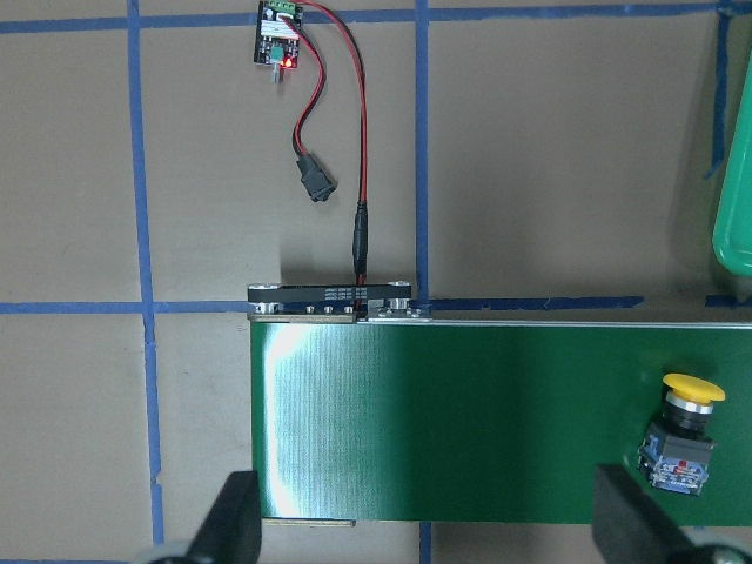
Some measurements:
If we only count the gripper's forward direction, how far is the yellow button from the fingertips in centimetres? Roughly is fine. 21
Need the left-right offset of the yellow button wrt the fingertips. In centimetres, please. Roughly is fine. Positive means right. 20
